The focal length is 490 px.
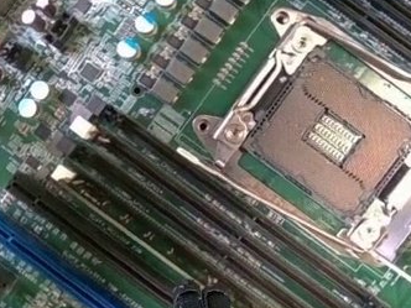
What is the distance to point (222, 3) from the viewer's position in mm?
202

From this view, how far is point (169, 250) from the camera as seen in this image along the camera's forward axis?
0.687 ft

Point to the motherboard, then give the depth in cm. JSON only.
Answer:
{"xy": [143, 87], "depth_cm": 20.9}

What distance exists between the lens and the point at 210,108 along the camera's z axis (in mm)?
210

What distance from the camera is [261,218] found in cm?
20.9

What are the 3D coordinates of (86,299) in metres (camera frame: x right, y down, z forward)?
(-0.050, 0.062, 0.201)

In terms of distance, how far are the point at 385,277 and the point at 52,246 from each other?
14.5cm

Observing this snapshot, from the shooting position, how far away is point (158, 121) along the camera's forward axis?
210 mm

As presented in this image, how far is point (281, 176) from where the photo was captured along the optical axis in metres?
0.210

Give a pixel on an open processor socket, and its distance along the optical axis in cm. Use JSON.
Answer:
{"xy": [338, 130], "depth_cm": 21.0}

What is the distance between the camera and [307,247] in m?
0.211

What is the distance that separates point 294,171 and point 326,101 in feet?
0.104

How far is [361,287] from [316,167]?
0.053m

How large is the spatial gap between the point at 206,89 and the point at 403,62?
83 mm

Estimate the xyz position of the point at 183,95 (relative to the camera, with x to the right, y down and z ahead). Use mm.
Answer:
(-9, -25, 209)

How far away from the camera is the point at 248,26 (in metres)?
0.209
